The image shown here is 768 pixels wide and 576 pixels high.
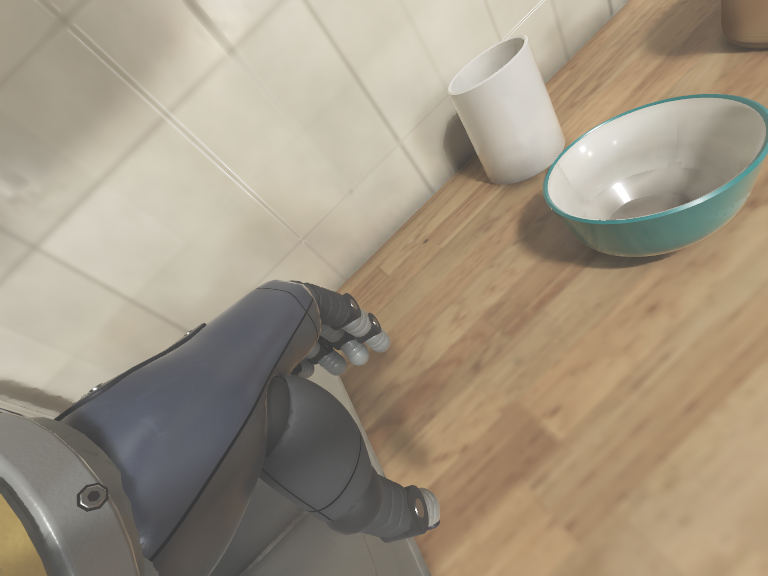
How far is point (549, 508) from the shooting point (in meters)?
0.209

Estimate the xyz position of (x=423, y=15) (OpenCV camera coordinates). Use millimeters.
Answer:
(50, -345, 419)

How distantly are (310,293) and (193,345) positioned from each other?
5.6 cm

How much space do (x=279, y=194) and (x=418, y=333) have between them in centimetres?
25.7

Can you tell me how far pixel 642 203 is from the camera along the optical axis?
291 millimetres

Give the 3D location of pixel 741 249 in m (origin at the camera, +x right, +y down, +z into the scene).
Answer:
(0.249, -0.027, 0.231)

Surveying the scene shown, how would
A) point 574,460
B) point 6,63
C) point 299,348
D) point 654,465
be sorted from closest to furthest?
point 299,348
point 654,465
point 574,460
point 6,63

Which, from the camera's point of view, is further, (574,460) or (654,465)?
(574,460)

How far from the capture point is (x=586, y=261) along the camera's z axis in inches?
11.71

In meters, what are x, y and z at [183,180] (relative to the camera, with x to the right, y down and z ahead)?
(-0.235, -0.126, 0.389)

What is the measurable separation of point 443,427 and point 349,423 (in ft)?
0.676

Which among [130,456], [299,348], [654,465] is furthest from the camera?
[654,465]

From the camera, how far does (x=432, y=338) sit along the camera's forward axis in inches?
13.82

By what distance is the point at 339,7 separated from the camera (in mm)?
381

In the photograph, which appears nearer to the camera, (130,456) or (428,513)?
(130,456)

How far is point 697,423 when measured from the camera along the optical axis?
0.192m

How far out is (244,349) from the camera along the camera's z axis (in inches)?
3.59

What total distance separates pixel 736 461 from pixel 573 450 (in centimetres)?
7.7

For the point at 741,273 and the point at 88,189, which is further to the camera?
the point at 88,189

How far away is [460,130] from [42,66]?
477mm

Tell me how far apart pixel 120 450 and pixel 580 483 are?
0.801 ft

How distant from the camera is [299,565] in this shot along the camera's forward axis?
47.4 cm

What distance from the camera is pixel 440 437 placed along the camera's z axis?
0.920 ft
